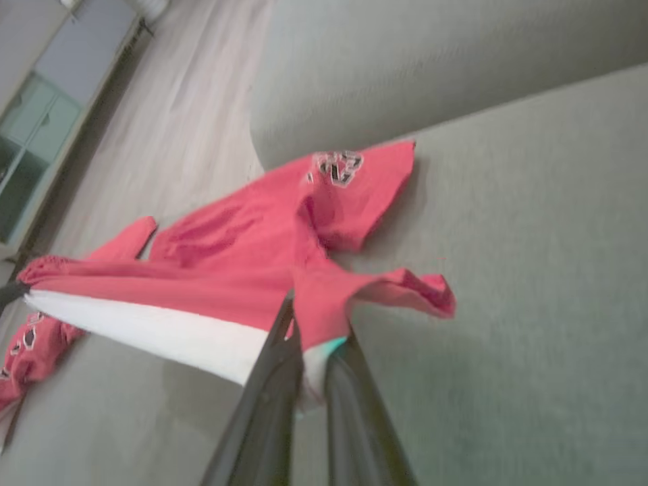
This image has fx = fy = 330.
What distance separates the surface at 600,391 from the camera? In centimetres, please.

15.7

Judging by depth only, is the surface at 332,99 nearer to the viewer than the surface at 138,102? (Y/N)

Y

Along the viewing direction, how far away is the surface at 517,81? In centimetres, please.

38.9

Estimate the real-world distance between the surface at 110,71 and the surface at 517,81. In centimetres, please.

268.0

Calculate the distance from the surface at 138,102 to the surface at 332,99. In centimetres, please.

208.9

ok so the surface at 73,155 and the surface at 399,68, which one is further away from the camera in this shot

surface at 73,155

